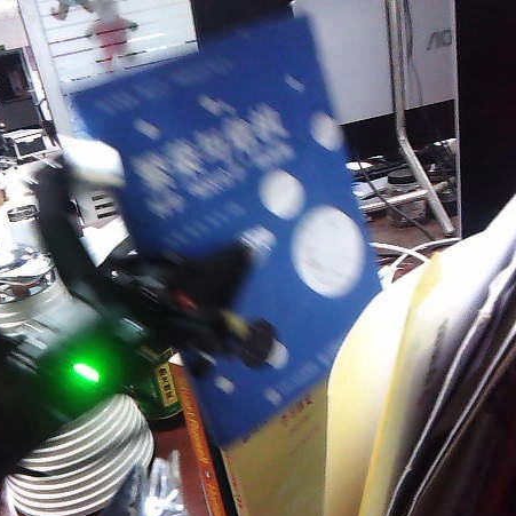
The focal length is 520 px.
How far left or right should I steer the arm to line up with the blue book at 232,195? right 2.7 centimeters
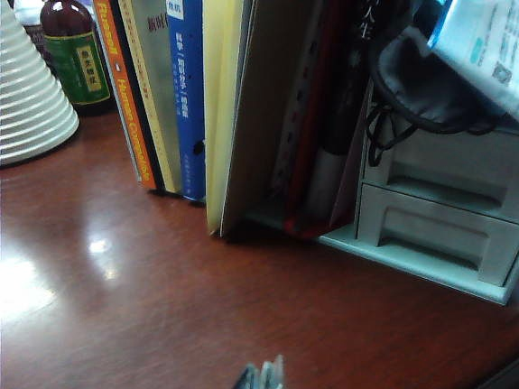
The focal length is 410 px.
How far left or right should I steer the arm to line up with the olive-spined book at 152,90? left 11.6 centimeters
